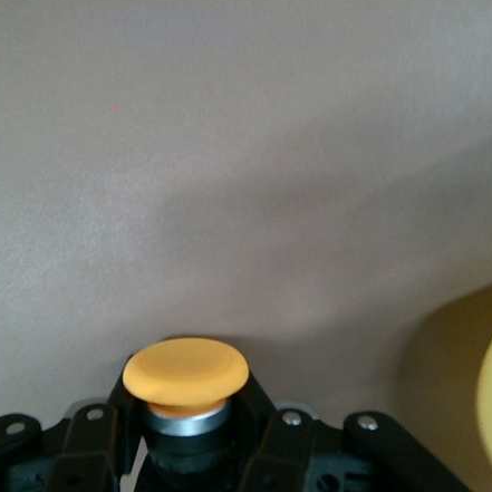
**Question:** Give your best guess for how wide the yellow-capped button at (185, 375) is. Measure in millimeters.
**Answer:** 37

**Question:** Depth reading at the yellow-capped button at (185, 375), in millimeters?
**Answer:** 122

